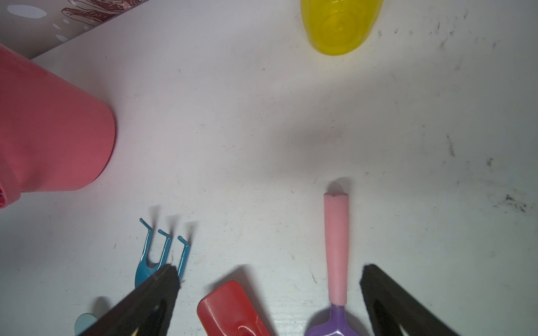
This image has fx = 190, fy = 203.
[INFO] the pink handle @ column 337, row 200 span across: 2.2 centimetres
